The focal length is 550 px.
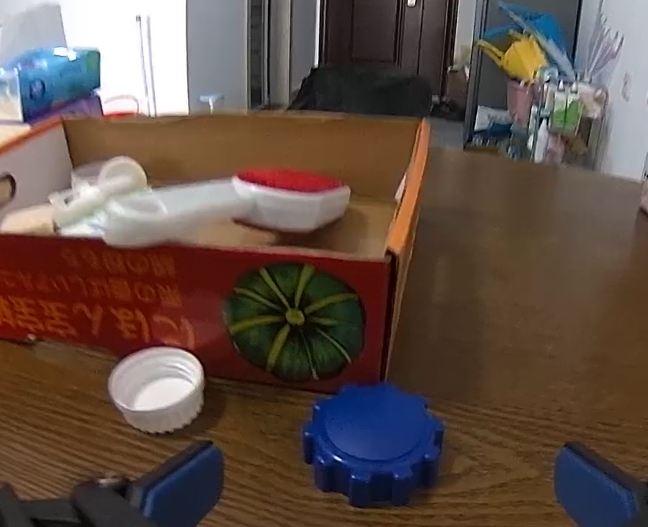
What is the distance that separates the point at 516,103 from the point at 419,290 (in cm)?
251.7

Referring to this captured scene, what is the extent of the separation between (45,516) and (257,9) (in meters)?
3.937

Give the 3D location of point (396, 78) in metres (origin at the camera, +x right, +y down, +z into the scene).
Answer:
(0.217, -0.593, 1.665)

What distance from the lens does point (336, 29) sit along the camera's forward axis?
4.544 meters

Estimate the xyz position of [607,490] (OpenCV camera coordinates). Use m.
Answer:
(0.056, 0.045, 0.092)

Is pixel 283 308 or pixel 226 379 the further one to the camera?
pixel 226 379

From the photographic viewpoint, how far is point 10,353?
0.262 m

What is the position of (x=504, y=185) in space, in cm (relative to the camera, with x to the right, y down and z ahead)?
(16.5, -7.5, 48.6)

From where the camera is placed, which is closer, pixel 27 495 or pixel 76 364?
pixel 27 495

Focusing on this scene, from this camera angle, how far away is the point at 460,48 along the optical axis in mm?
4293

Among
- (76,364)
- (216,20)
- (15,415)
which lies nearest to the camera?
(15,415)

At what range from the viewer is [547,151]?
1.866m

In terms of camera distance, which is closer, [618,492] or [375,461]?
[618,492]

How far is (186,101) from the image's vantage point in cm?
283.9

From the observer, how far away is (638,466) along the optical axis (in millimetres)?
190

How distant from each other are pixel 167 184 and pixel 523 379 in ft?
1.108

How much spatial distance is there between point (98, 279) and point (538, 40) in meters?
2.571

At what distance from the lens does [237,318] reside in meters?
0.224

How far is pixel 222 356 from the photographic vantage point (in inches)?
9.36

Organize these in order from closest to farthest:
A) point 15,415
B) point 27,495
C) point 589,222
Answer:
point 27,495 < point 15,415 < point 589,222

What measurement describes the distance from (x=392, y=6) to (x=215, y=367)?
4.714 meters

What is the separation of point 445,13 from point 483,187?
14.312 ft

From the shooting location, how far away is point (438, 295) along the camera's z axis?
12.26 inches
